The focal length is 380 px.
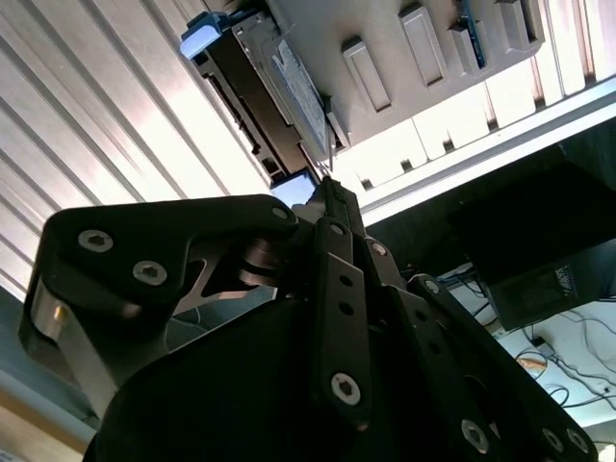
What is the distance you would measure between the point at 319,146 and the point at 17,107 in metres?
0.286

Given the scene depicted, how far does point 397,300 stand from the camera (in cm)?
9.5

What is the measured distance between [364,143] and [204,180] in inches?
5.90

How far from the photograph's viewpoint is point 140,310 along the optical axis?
7.0 cm

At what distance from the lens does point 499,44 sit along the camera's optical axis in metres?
0.282

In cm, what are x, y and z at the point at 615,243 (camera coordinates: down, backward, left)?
(3.7, -92.7, -75.9)

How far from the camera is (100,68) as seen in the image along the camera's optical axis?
301mm

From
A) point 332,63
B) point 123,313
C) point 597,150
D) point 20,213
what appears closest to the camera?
point 123,313

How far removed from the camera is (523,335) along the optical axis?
1.441 meters

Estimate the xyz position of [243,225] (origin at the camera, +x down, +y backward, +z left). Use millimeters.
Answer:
(-1, -100, 17)

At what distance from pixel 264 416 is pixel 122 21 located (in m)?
0.318

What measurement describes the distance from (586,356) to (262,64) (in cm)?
181.1

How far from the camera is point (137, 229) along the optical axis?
0.083 metres

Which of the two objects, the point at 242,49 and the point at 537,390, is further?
the point at 242,49

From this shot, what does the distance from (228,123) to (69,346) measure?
278 millimetres

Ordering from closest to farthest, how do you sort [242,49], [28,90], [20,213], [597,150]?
1. [242,49]
2. [28,90]
3. [20,213]
4. [597,150]

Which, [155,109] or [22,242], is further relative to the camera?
[22,242]

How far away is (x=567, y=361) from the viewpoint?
1501mm

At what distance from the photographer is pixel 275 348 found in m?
0.075

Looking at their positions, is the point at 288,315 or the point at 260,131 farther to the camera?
the point at 260,131

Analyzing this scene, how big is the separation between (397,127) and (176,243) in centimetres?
27.9

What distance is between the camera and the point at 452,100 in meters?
0.312

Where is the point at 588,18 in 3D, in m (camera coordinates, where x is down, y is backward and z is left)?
(-0.156, -0.280, -0.209)
